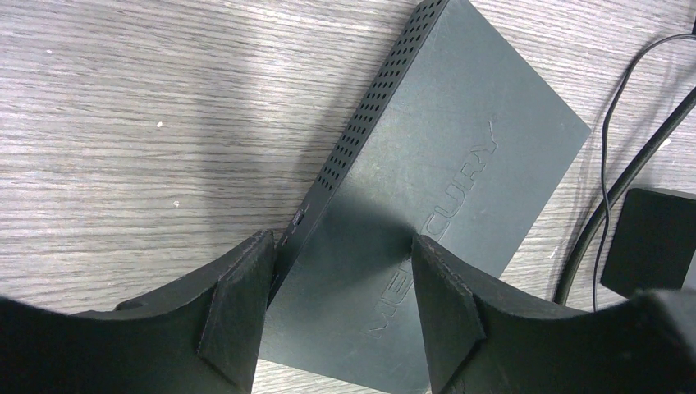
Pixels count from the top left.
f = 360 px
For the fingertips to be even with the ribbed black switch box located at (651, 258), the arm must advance 2.8 centimetres.
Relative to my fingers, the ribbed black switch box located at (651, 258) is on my right.
